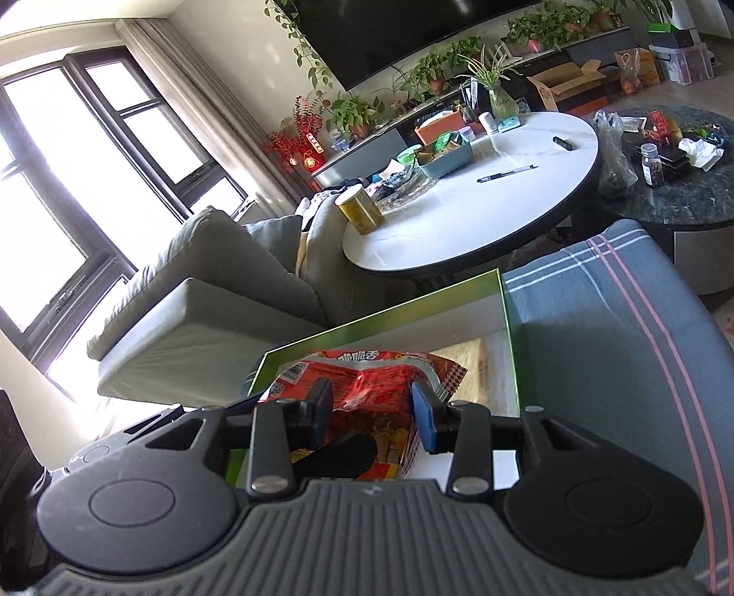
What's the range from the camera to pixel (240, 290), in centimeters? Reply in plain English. 60 cm from the camera.
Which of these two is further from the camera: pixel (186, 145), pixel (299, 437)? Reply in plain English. I think pixel (186, 145).
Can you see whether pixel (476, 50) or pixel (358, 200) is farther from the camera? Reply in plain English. Pixel (476, 50) is the more distant one.
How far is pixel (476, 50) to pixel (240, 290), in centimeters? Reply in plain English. I get 214 cm.
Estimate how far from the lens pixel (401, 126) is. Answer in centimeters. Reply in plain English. About 203 cm.
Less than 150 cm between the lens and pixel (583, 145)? Yes
